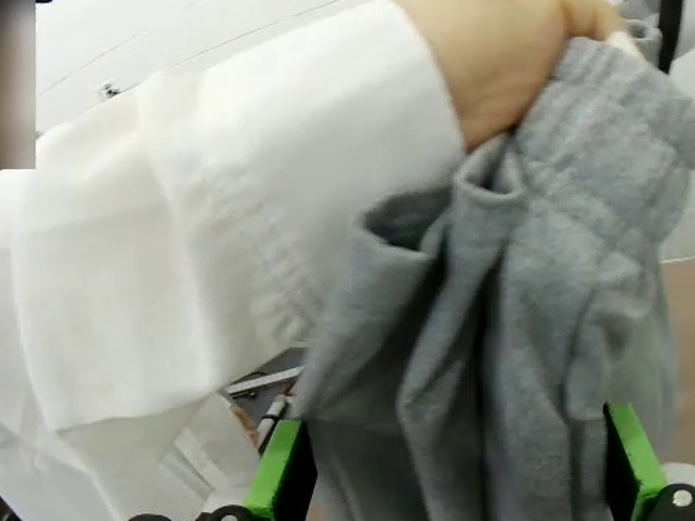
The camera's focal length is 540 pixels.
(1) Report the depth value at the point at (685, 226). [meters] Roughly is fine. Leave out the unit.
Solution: 1.6
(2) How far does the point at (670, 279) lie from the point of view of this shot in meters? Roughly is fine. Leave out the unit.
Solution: 0.7
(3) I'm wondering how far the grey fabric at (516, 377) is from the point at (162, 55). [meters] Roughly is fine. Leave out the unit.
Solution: 2.1
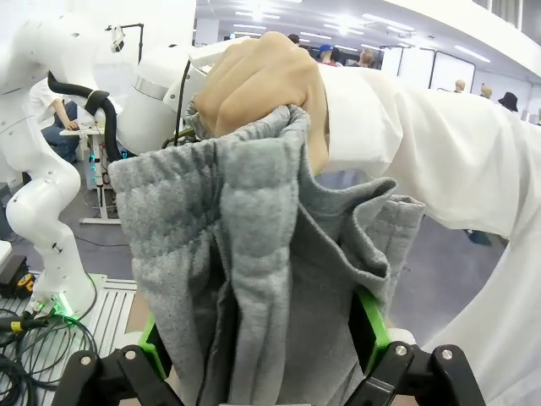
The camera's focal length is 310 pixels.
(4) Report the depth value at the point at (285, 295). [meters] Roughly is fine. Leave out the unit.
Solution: 0.1
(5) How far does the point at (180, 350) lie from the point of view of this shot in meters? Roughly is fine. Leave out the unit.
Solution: 0.1
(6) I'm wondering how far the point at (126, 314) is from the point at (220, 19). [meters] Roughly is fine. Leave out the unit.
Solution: 6.0
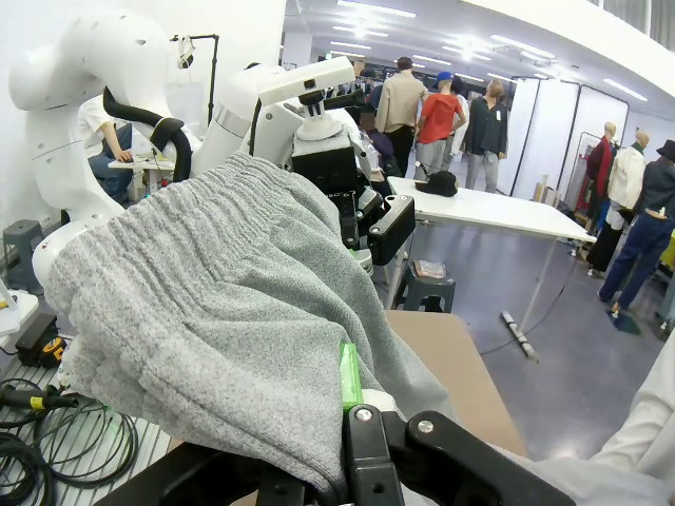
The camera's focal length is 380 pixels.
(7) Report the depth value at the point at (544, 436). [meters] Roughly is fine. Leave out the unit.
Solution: 1.6
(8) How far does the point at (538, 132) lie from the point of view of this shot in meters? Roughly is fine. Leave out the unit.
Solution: 4.9
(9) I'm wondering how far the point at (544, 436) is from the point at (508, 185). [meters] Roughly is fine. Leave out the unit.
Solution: 4.8
